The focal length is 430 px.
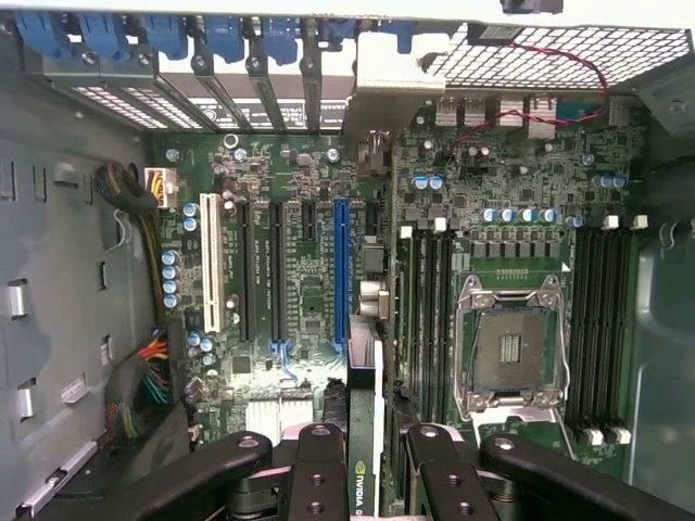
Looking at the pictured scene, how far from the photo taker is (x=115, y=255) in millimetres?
230

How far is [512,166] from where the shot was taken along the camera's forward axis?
0.921 ft

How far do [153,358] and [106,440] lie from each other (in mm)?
51

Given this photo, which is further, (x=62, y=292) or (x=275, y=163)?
(x=275, y=163)

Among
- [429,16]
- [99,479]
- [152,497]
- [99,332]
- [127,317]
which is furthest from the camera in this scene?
[127,317]

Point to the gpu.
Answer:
[364, 490]

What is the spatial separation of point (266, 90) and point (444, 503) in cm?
16.8

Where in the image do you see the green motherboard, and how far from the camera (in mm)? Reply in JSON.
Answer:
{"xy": [294, 195], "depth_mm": 275}

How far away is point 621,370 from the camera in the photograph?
29.9cm

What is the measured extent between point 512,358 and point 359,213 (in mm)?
146

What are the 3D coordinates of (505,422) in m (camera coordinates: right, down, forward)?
(0.111, 0.110, 0.298)

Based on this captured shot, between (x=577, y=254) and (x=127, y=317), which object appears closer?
(x=127, y=317)

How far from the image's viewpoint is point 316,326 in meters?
0.283

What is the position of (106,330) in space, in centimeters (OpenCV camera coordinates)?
(-12.4, 3.4, 21.9)

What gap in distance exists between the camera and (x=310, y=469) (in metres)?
0.087

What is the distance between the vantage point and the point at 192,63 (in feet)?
0.523

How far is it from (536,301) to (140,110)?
265 millimetres

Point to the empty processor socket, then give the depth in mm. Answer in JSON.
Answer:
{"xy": [513, 347], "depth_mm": 294}

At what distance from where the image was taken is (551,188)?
0.934 feet

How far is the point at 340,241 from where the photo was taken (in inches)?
10.73
